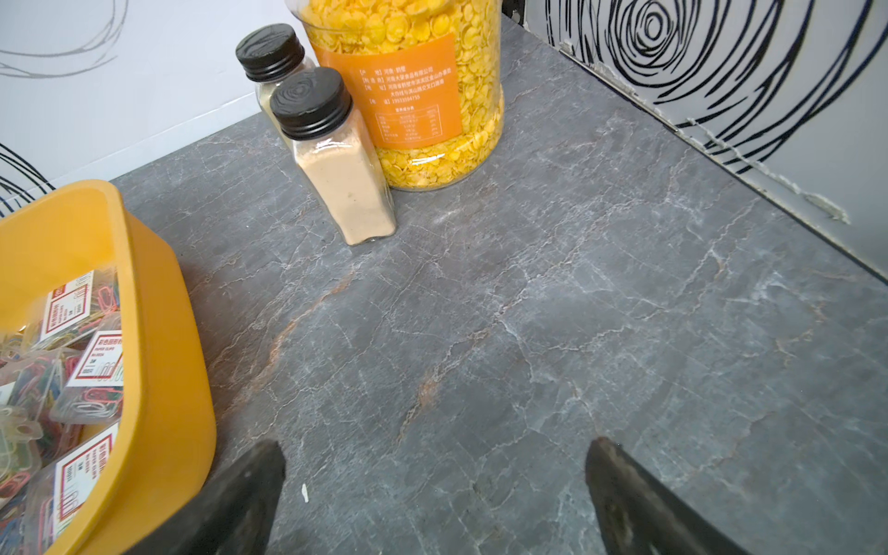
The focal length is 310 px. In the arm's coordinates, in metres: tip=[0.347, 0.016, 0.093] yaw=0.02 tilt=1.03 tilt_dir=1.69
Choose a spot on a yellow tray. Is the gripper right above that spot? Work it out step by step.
Yellow tray: at (75, 232)
Going straight down, the gripper lands at: (462, 467)
Gap right in the picture ≈ -0.288 m
Gap up in the picture ≈ 0.145 m
Picture right, in the arm's axes = (cos(yaw), sin(yaw)) = (cos(0.02), sin(0.02)) = (1.000, 0.020)
Picture up, in the arm's axes = (-sin(yaw), cos(yaw)) = (-0.020, 1.000)
Move = gap right · picture right + gap up · picture up = -0.288 · (1.000, 0.020) + 0.145 · (-0.020, 1.000) = (-0.291, 0.139) m
Goal = tip + move = (0.347, 0.016) + (-0.291, 0.139) = (0.056, 0.155) m
Length of the move = √((-0.291)² + 0.139²) = 0.322 m
Lined up (within 0.02 m)? 0.322 ≥ 0.02, so no
